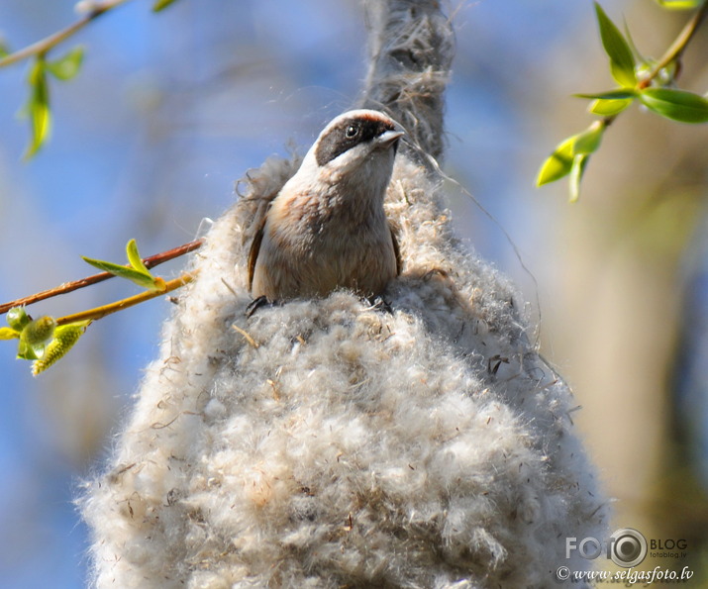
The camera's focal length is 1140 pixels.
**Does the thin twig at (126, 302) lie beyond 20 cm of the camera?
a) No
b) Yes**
b

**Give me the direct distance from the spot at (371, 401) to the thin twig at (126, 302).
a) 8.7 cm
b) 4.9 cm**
a

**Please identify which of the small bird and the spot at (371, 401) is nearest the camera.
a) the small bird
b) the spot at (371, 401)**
b

